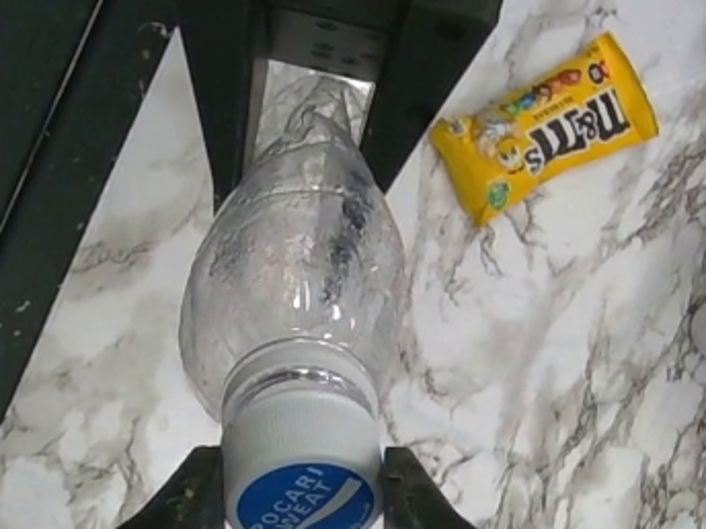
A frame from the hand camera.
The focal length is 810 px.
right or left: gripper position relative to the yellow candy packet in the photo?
left
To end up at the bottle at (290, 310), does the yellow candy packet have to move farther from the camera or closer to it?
closer
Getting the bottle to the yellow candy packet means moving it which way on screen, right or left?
right
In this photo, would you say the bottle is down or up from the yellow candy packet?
down
